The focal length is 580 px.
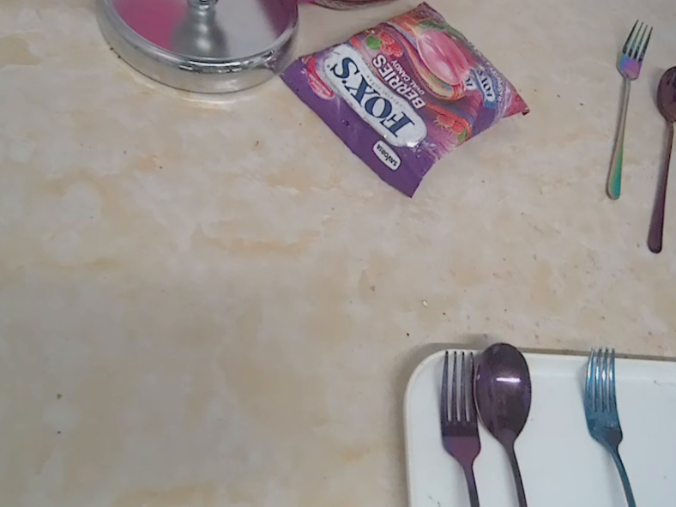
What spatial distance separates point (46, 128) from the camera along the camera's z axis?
1.185ft

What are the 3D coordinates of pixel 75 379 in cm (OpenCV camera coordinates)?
(-13.5, 6.0, 30.4)

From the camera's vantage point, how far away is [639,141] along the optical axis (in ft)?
1.61

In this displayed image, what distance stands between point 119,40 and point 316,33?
0.486 feet

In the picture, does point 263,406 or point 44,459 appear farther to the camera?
point 263,406

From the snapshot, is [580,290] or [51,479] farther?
[580,290]

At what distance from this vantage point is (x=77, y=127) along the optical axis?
36.7cm

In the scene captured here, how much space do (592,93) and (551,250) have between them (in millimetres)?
174

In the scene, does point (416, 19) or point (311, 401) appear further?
point (416, 19)

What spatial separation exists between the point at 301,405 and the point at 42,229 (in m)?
0.17

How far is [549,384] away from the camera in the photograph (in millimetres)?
366

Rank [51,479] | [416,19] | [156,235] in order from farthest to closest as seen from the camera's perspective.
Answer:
[416,19] > [156,235] > [51,479]

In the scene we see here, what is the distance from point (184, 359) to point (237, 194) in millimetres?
106

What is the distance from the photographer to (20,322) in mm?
309

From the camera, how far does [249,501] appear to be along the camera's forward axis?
29.8 cm

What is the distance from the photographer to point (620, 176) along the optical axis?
46.2cm

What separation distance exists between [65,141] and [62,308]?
105 millimetres

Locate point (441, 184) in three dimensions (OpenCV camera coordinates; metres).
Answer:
(0.076, -0.048, 0.417)

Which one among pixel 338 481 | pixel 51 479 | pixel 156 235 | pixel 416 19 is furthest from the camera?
pixel 416 19

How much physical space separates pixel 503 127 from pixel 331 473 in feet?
0.94

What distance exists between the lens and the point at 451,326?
0.37 m

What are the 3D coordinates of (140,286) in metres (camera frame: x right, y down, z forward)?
(-0.112, 0.017, 0.332)

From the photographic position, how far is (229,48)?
15.64 inches
